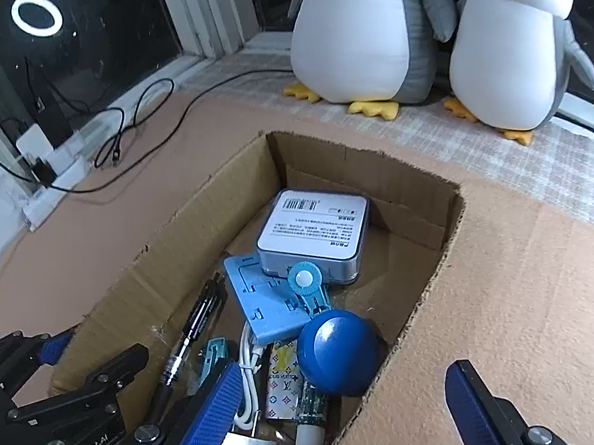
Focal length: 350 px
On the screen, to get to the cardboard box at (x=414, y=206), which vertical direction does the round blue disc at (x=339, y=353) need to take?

Up.

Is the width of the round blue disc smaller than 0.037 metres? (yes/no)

No.

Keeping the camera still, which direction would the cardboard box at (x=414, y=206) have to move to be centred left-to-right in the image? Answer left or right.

Left.

